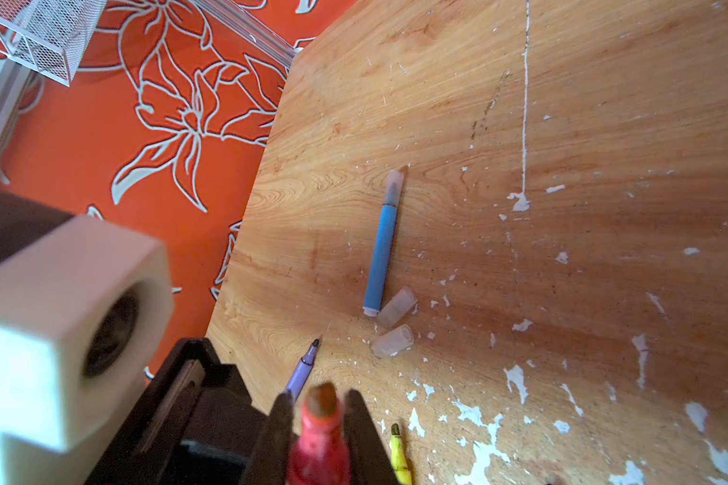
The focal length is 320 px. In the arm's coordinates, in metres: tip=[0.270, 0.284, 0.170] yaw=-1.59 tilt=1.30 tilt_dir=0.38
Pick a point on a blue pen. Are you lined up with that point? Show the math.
Blue pen: at (394, 179)
Where the gripper would land, going straight down: (315, 407)
Gap right in the image ~ -0.058 m, after correcting for the viewing angle (in raw pixels, the point is right of the landing spot)
Gap up in the image ~ 0.207 m
Image right, in the arm's axes = (cos(yaw), sin(yaw)) = (cos(-1.59), sin(-1.59)) = (-0.019, -1.000)
Image up, in the arm's axes = (-sin(yaw), cos(yaw)) = (1.000, -0.019)
Move = gap right * image right + gap up * image up = -0.058 * (-0.019, -1.000) + 0.207 * (1.000, -0.019) = (0.208, 0.054) m
New position = tip + move = (0.270, 0.284) + (0.208, 0.054) = (0.478, 0.338) m
Distance to move = sqrt(0.208**2 + 0.054**2) = 0.215 m
Lined up (within 0.02 m)? 0.215 >= 0.02, so no
